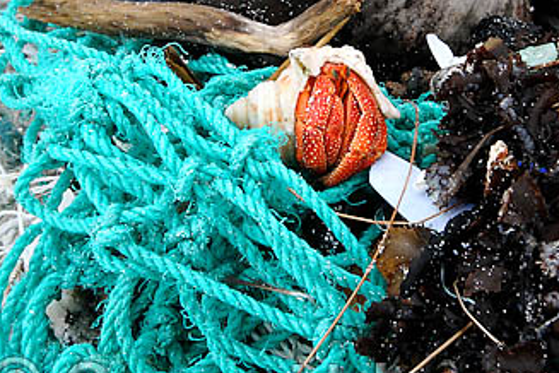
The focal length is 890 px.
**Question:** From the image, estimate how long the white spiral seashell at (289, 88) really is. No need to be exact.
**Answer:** 89 millimeters

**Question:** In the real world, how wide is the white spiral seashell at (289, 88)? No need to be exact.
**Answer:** 62 millimeters

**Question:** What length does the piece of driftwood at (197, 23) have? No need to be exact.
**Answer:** 222 millimeters

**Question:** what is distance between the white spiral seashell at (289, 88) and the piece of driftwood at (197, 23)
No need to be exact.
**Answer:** 109 millimeters

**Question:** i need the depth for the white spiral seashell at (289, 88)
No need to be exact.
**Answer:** 530 millimeters

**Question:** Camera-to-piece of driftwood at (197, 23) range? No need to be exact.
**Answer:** 603 millimeters

